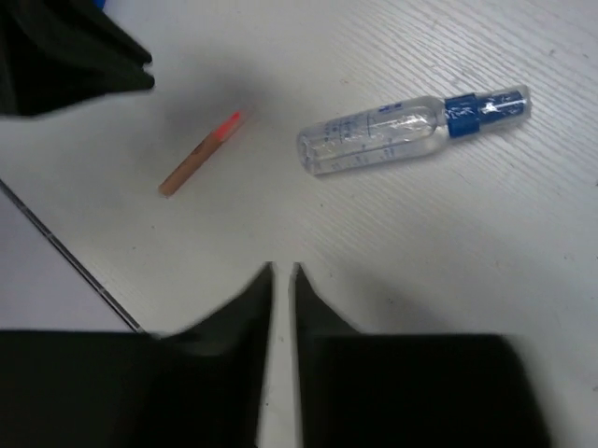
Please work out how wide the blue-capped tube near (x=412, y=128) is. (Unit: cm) 3 cm
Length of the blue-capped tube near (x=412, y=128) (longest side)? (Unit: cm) 13 cm
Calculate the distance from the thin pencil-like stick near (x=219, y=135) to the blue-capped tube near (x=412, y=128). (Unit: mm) 154 mm
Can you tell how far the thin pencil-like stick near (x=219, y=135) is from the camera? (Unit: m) 0.29 m
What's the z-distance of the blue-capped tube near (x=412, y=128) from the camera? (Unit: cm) 21 cm
